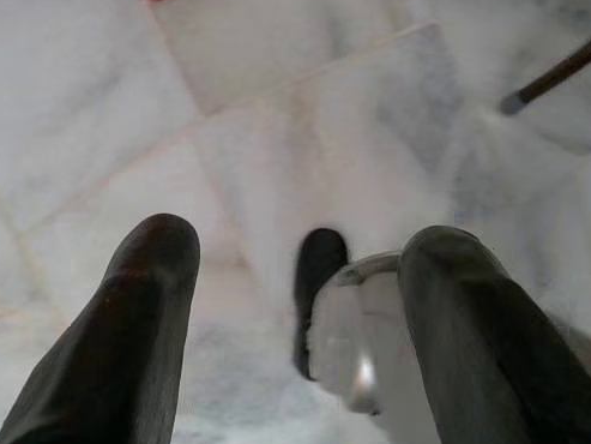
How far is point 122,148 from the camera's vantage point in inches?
24.22

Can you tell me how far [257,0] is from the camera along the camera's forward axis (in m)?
0.632

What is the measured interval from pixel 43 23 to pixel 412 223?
54.9cm

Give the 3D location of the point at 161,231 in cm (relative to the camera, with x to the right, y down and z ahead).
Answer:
(-2.7, 0.2, 9.4)

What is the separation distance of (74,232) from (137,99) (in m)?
0.191

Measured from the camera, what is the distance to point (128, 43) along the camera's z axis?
0.616 m

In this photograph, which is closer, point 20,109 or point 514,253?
point 20,109

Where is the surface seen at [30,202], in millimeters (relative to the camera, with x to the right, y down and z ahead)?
(-347, -26, 610)

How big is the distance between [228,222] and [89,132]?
0.706ft

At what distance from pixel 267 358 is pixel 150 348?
58.8 centimetres

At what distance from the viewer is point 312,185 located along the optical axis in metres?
0.636

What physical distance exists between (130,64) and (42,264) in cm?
28.5

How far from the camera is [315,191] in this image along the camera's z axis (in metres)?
0.637

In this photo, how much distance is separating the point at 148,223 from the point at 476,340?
0.064 meters

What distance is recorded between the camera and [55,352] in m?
0.063

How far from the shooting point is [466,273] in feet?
0.266

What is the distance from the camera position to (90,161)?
0.613 m

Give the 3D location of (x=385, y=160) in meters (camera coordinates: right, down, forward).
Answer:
(0.116, -0.081, 0.645)

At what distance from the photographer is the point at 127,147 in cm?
61.6

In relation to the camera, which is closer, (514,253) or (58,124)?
(58,124)
